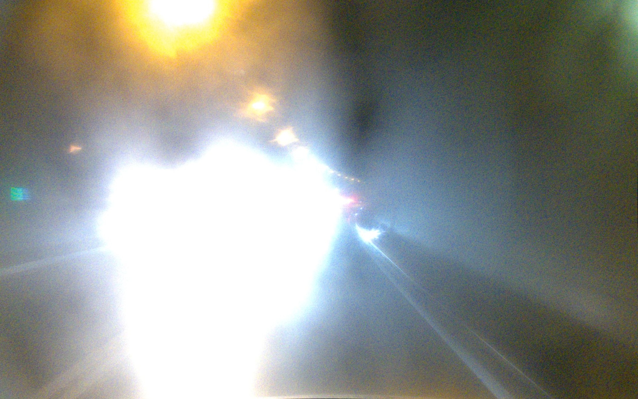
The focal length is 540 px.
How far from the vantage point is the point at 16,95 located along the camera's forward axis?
12458 millimetres

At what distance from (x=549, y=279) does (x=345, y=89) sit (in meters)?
12.2

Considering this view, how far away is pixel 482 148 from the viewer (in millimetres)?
10770

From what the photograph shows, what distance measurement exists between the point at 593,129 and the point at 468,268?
4829 mm

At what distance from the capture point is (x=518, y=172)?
8.65 metres

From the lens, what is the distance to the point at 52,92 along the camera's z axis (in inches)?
543

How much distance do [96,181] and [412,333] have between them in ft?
46.4

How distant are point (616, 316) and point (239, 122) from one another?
22.2 metres

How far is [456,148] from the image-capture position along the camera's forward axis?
41.4 feet

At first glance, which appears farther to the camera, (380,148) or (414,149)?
(380,148)

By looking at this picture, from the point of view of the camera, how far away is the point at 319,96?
19.5m

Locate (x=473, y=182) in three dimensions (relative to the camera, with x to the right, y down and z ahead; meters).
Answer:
(3.16, -0.28, 11.34)

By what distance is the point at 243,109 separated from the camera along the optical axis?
2273 cm

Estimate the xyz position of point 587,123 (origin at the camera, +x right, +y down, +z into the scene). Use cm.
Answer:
(319, -84, 649)

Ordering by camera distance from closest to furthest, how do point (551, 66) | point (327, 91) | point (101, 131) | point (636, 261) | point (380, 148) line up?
point (636, 261) < point (551, 66) < point (101, 131) < point (327, 91) < point (380, 148)

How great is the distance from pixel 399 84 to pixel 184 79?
21.8 ft

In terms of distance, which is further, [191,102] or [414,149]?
[191,102]

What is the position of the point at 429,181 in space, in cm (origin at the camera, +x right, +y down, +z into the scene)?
(316, -42, 1611)

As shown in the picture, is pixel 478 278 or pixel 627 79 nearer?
pixel 627 79

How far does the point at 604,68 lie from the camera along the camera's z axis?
6.05 m

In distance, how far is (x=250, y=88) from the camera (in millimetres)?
18246

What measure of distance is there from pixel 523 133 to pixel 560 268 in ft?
7.18

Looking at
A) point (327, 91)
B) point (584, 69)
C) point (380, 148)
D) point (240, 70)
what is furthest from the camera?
point (380, 148)
